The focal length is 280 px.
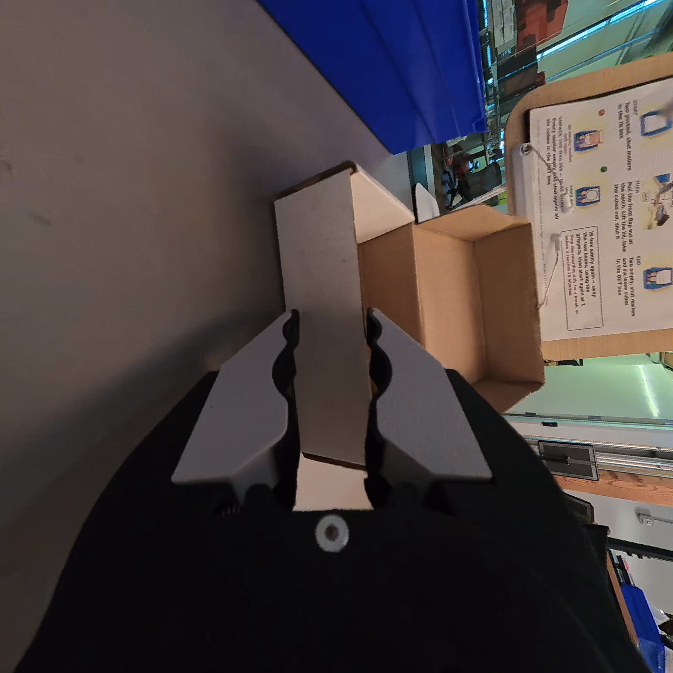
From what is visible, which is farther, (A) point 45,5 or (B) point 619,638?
(A) point 45,5

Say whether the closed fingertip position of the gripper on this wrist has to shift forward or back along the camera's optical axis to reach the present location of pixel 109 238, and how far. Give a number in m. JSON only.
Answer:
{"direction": "back", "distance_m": 0.056}

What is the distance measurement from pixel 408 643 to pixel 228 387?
70 mm

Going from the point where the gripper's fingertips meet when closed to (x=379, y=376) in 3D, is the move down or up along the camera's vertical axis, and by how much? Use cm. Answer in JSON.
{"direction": "down", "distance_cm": 2.9}

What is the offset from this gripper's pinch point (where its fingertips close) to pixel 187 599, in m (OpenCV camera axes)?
(-0.021, 0.053, -0.110)

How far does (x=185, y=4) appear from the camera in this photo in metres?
0.126

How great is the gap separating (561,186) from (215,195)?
1.358 ft

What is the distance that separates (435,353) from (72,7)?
25.3 cm

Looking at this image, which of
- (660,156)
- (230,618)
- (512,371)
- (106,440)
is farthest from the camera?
(660,156)

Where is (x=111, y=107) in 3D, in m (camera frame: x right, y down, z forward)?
(-0.080, -0.081, 0.100)

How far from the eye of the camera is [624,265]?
0.348 metres

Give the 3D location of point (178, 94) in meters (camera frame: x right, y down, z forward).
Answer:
(-0.068, -0.104, 0.121)

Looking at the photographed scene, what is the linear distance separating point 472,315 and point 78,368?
291 millimetres

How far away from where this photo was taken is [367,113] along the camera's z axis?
26.7 centimetres

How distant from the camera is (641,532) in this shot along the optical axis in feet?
12.028

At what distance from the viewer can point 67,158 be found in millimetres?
89

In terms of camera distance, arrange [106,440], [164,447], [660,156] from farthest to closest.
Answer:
[660,156], [106,440], [164,447]

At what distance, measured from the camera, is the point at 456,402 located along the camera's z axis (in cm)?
8.2

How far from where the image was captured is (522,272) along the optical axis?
265 millimetres

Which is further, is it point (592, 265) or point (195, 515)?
point (592, 265)

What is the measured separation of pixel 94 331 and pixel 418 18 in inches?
9.75

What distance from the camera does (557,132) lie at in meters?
0.339

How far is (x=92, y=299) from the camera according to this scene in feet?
0.301

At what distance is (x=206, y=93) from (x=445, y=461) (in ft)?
0.591

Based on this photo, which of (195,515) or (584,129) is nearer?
(195,515)

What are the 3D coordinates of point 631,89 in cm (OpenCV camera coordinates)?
(33.8, -28.2, 32.3)

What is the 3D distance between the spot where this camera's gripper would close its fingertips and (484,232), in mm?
198
